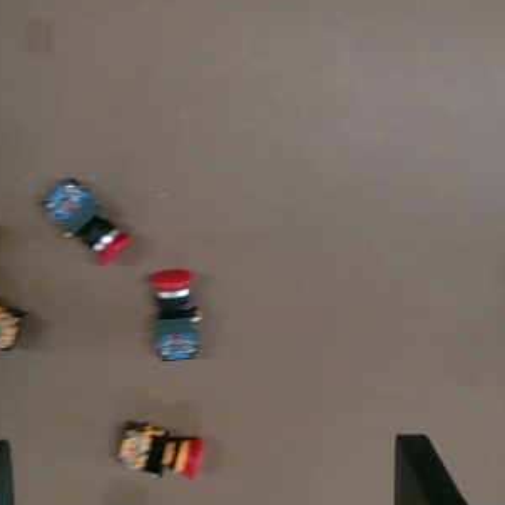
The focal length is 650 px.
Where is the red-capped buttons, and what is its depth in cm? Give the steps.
Position in the image: (159, 450)
Opposite edges: (121, 441), (202, 463)
Span in pixels = √((202 - 121)² + (463 - 441)²) = 84 px
True span ≈ 7.7 cm
Depth = focal length × true span / span in pixels = 650 × 7.7 / 84 = 59.6 cm
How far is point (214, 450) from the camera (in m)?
0.624
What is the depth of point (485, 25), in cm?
60.0
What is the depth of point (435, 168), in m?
0.611
